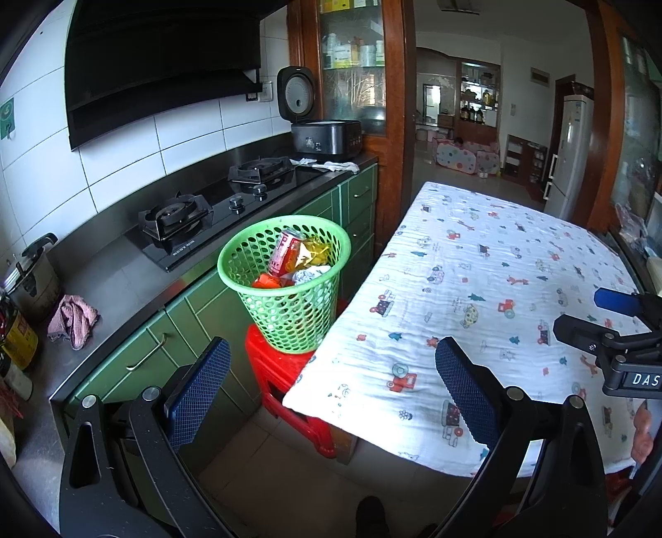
Give the depth of the white rag at 337,166 relative to the camera.
98.3 centimeters
I need to know which of the yellow wrapper at 315,250 and the gas stove at 215,211 is farther from the camera.
the gas stove
how far away is the red stool at 286,373 from the camera in this shot
55.0 centimeters
Given the red can at 286,250 and the rice cooker at 325,135, return the one closer to the camera.
the red can
Tell me if the point at 423,123 is farther away than the point at 231,73. Reply YES or NO.
YES
Does the green basket at 265,253 or the green cabinets at 137,352 sit farther from the camera?
the green basket
Report the depth value at the point at 189,137.
83.1 centimeters
